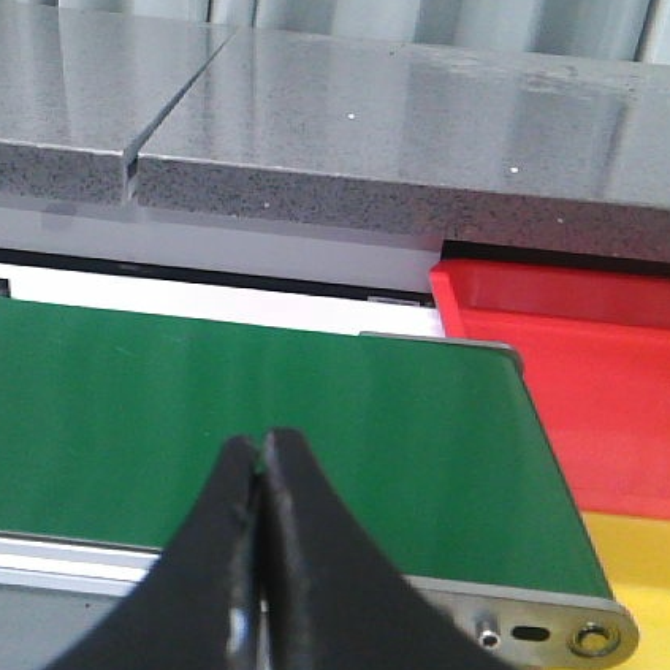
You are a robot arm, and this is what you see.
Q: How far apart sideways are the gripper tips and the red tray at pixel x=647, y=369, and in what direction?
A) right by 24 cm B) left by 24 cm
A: A
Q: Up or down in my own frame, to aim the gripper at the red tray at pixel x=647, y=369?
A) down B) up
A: A
